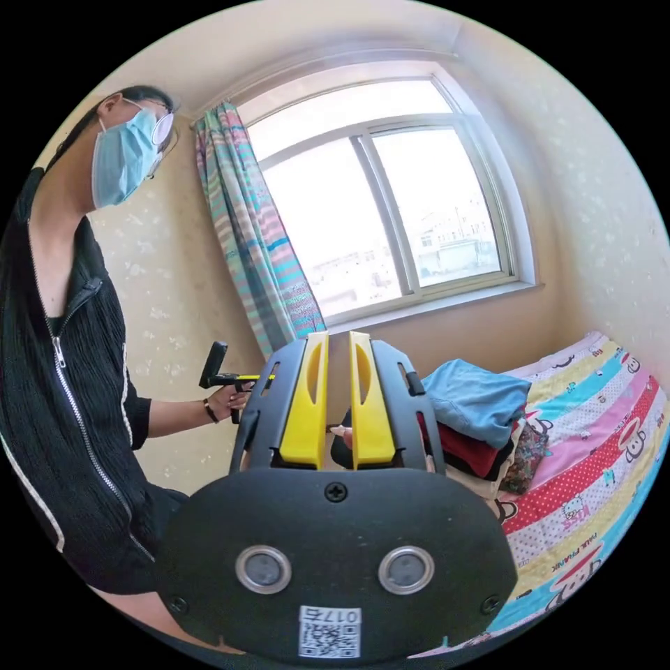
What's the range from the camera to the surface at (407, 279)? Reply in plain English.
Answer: By my estimate, the surface at (407, 279) is 109.3 centimetres from the camera.
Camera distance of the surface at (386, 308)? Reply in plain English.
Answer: From the lens, the surface at (386, 308) is about 114.8 centimetres away.
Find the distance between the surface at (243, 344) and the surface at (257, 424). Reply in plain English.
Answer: The distance separating the surface at (243, 344) and the surface at (257, 424) is roughly 124.9 centimetres.
